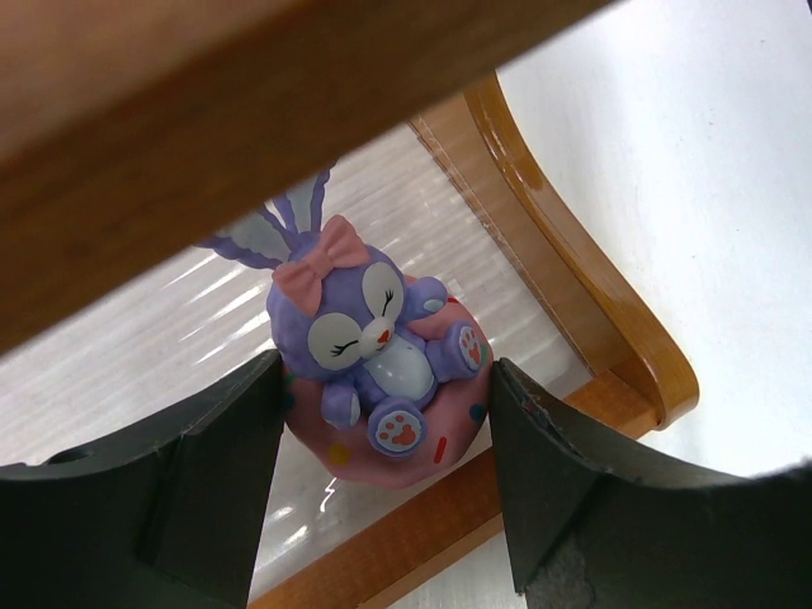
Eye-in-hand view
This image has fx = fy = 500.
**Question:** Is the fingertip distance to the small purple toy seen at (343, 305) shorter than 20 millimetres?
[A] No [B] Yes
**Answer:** A

